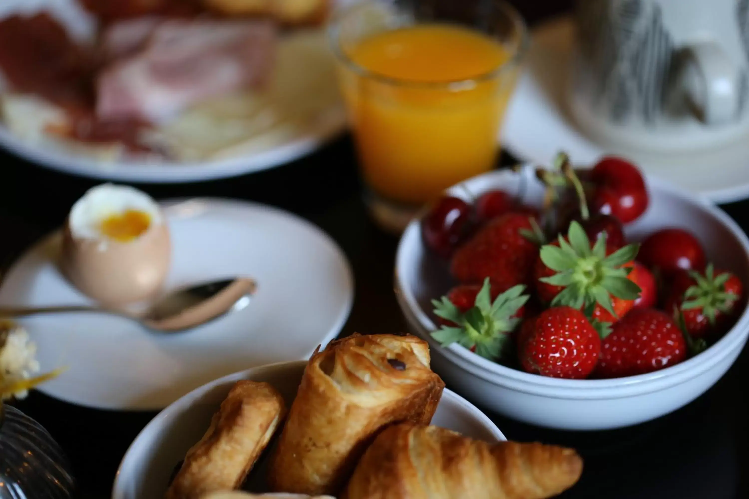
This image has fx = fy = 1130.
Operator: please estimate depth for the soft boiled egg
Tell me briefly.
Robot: Roughly 17.4 in.
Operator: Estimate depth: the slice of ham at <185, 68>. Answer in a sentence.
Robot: It's roughly 22.7 in from the lens.
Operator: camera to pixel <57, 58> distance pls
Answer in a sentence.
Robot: The depth is 23.1 in.
